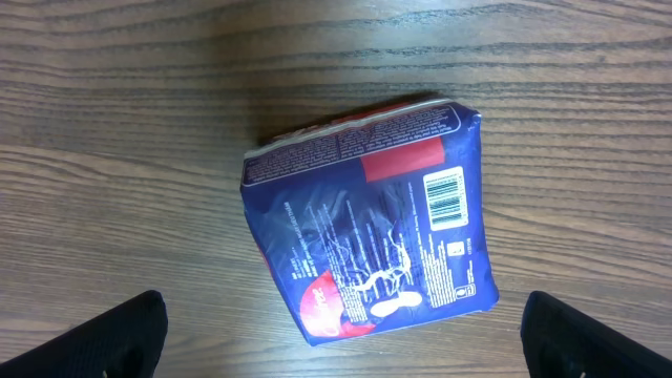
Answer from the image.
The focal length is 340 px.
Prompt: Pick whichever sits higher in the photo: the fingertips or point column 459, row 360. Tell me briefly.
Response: The fingertips are higher in the photo.

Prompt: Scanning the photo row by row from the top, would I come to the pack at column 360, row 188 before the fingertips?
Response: Yes.

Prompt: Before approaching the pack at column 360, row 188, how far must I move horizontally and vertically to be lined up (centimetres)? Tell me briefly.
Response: That's 1.2 cm right and 0.2 cm up.

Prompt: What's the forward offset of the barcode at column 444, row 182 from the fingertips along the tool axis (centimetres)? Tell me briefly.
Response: That'd be 7.5 cm.

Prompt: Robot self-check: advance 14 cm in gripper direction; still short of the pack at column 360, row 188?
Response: No.

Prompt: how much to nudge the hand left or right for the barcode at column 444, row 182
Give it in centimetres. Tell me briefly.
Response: Should be 5.1 cm right.

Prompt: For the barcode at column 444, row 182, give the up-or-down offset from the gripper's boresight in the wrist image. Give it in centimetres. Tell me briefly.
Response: Around 0.5 cm up, I think.

